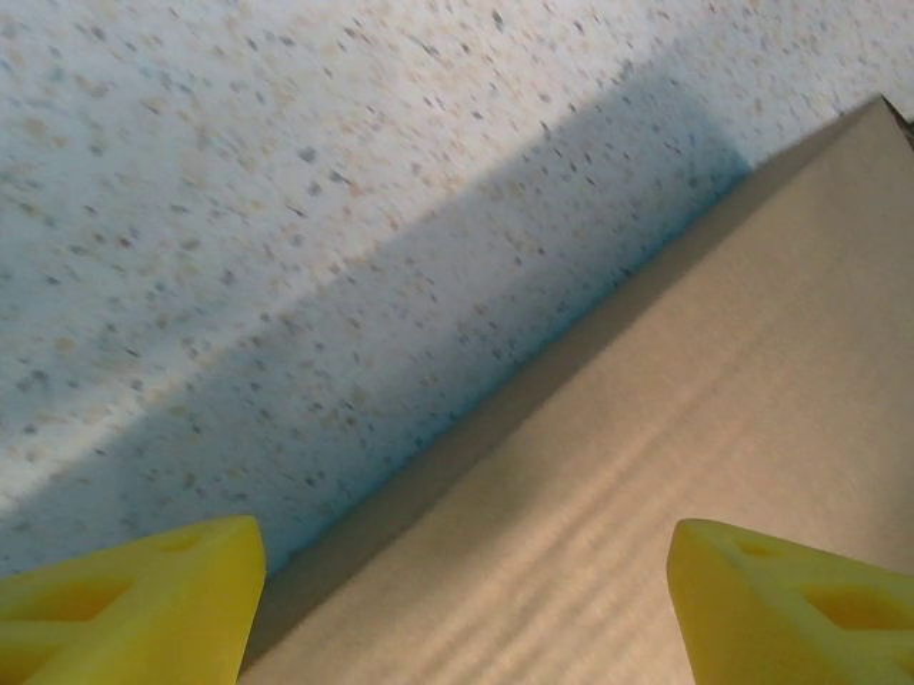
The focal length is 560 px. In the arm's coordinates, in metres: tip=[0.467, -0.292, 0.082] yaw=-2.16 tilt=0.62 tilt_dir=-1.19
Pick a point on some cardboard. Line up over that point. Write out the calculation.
Cardboard: pixel (737, 388)
Going straight down, the gripper lands at: (439, 524)
Gap right in the image ≈ 0.071 m
Gap up in the image ≈ 0.025 m
Image right, in the arm's axes = (cos(yaw), sin(yaw)) = (cos(-2.16), sin(-2.16)) = (-0.556, -0.831)
Image up, in the arm's axes = (-sin(yaw), cos(yaw)) = (0.831, -0.556)
Move = gap right × image right + gap up × image up = 0.071 × (-0.556, -0.831) + 0.025 × (0.831, -0.556) = (-0.019, -0.073) m
New position = tip + move = (0.467, -0.292) + (-0.019, -0.073) = (0.448, -0.365) m
Distance to move = √((-0.019)² + (-0.073)²) = 0.075 m
Lined up to begin with (within 0.02 m)? 0.075 ≥ 0.02, so no
